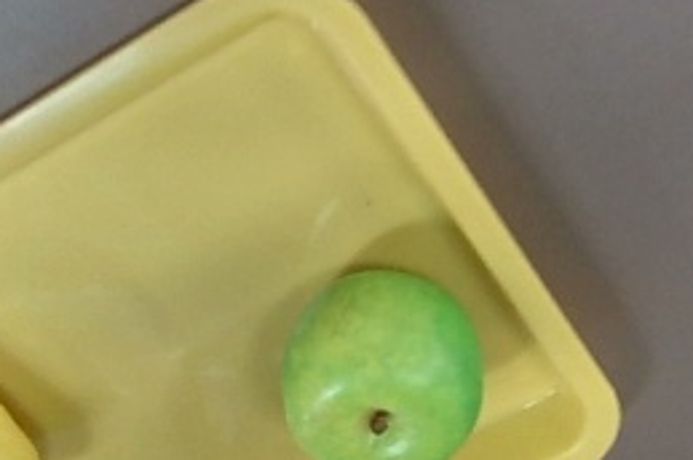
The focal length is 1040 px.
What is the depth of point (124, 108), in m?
0.406
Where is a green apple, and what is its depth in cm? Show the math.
Pixel: (383, 357)
Endpoints: (282, 373), (482, 373)
Apparent size = 482 - 282 = 200 px
True size: about 7.8 cm
Depth = focal length * true size / apparent size = 1040 * 7.8 / 200 = 40.6 cm
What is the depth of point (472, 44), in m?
0.400
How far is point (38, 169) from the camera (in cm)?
41.8
